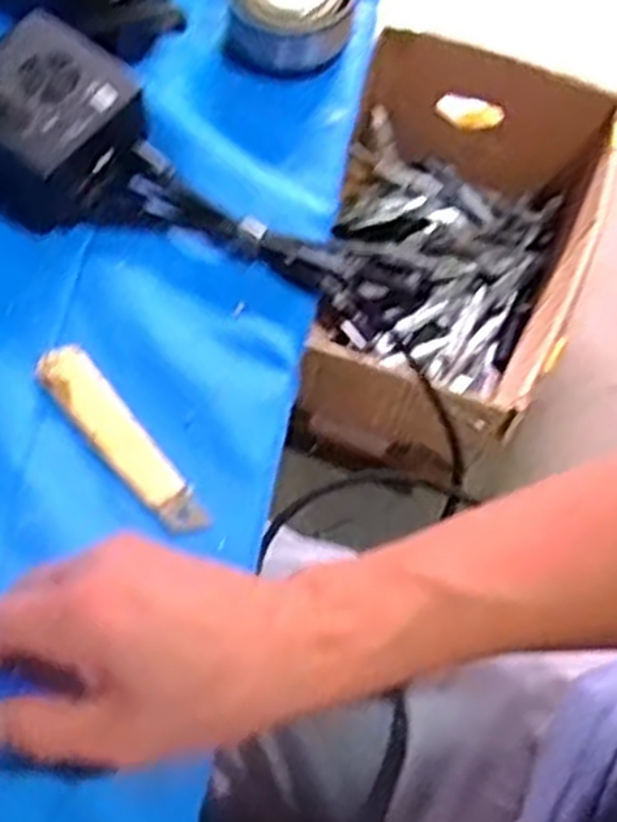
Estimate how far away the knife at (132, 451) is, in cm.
44.8
